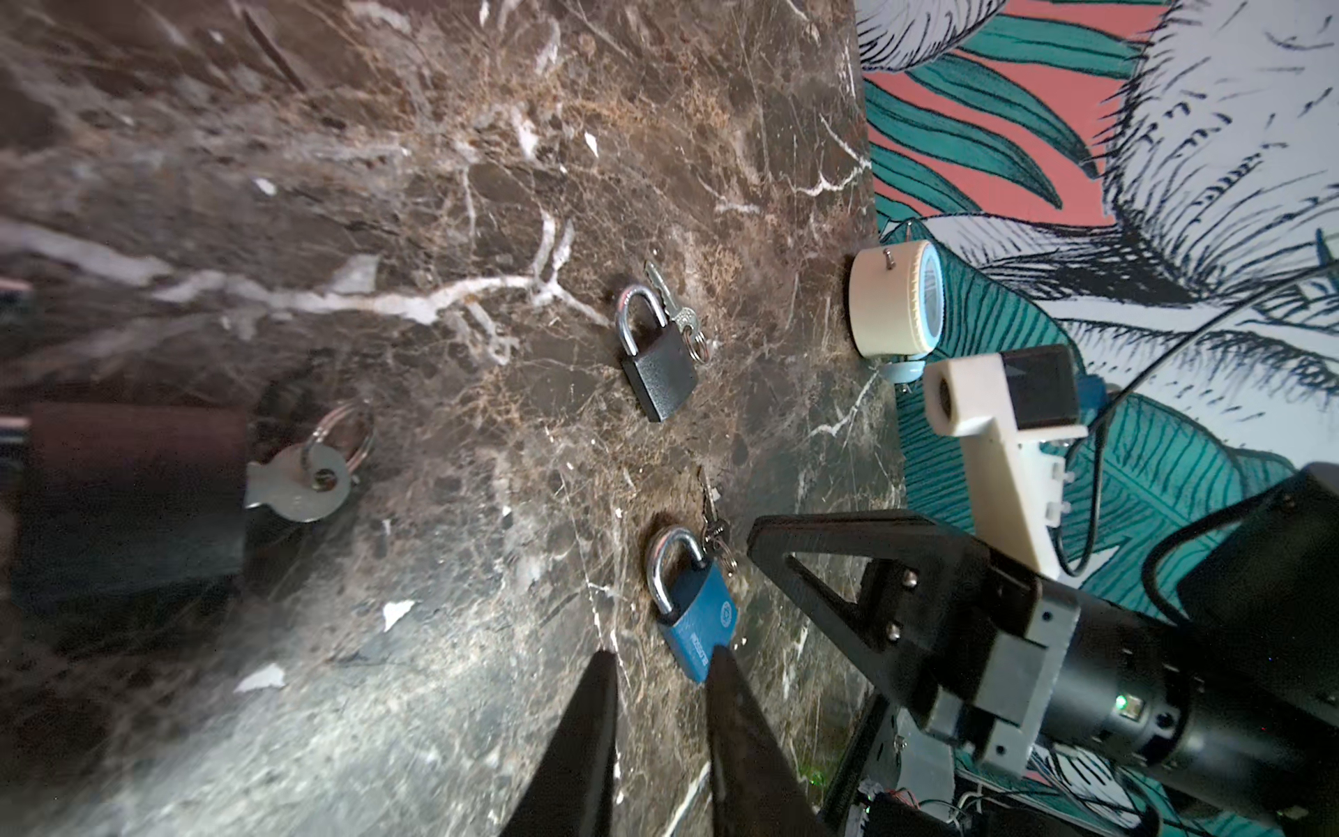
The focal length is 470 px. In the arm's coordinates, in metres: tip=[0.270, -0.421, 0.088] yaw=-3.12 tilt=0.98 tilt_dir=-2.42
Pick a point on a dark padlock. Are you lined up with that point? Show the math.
Dark padlock: pixel (130, 492)
Going straight down, the gripper lands at: (470, 603)
Gap right in the image ≈ -0.071 m
Gap up in the image ≈ 0.036 m
Image right, in the arm's axes = (cos(yaw), sin(yaw)) = (cos(-3.12), sin(-3.12)) = (-1.000, -0.022)
Image up, in the arm's axes = (-sin(yaw), cos(yaw)) = (0.022, -1.000)
Move = gap right · image right + gap up · image up = -0.071 · (-1.000, -0.022) + 0.036 · (0.022, -1.000) = (0.072, -0.034) m
New position = tip + move = (0.270, -0.421) + (0.072, -0.034) = (0.342, -0.455) m
Length of the move = √(0.072² + (-0.034)²) = 0.080 m
Lined up (within 0.02 m)? 0.080 ≥ 0.02, so no
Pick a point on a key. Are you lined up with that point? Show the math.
Key: pixel (305, 482)
Going straight down, the gripper lands at: (470, 603)
Gap right in the image ≈ -0.043 m
Gap up in the image ≈ 0.035 m
Image right, in the arm's axes = (cos(yaw), sin(yaw)) = (cos(-3.12), sin(-3.12)) = (-1.000, -0.022)
Image up, in the arm's axes = (-sin(yaw), cos(yaw)) = (0.022, -1.000)
Move = gap right · image right + gap up · image up = -0.043 · (-1.000, -0.022) + 0.035 · (0.022, -1.000) = (0.044, -0.034) m
New position = tip + move = (0.270, -0.421) + (0.044, -0.034) = (0.314, -0.455) m
Length of the move = √(0.044² + (-0.034)²) = 0.056 m
Lined up (within 0.02 m)? 0.056 ≥ 0.02, so no
